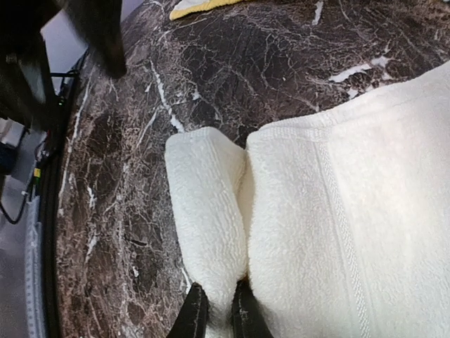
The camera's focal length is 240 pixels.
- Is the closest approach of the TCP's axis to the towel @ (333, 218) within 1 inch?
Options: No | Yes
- No
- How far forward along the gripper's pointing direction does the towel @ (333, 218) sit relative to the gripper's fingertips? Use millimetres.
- 8 millimetres.
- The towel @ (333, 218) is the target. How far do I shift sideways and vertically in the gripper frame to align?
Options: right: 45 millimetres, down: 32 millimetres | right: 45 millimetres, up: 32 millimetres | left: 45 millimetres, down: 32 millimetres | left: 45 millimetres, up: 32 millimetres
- right: 45 millimetres, up: 32 millimetres
